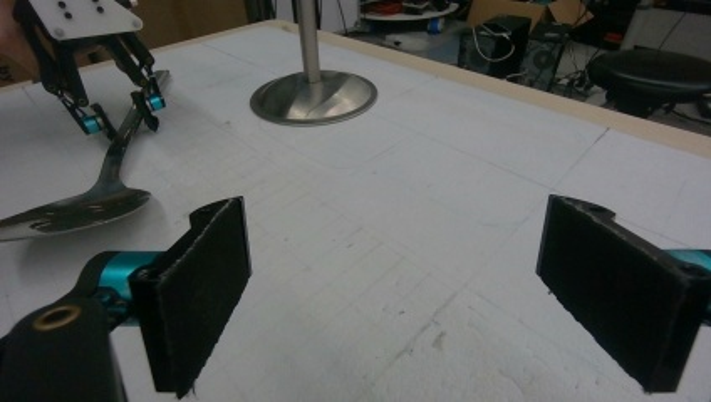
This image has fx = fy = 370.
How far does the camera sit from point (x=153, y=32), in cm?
171.7 cm.
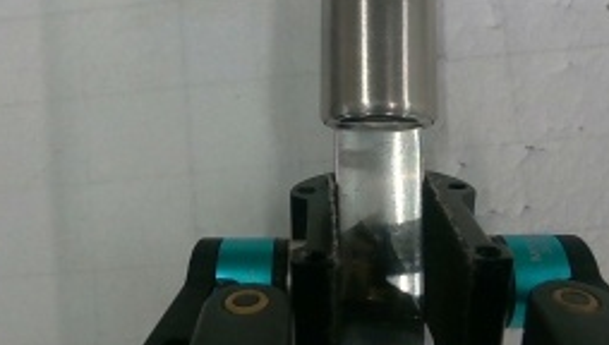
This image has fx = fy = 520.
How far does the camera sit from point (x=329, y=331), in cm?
7.2 cm.
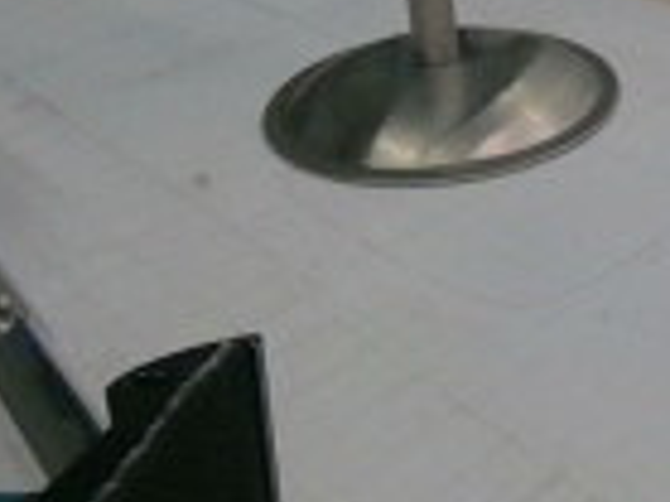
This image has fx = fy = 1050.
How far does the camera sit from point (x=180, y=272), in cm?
36.9 cm.
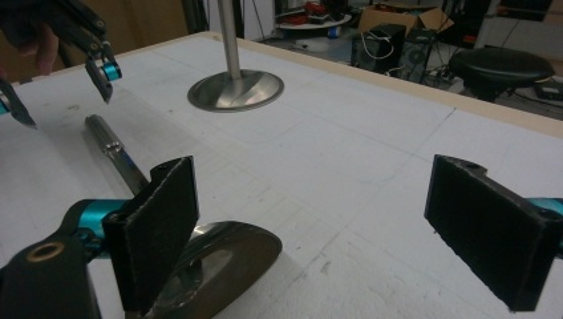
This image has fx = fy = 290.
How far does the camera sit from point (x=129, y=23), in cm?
176.8 cm.
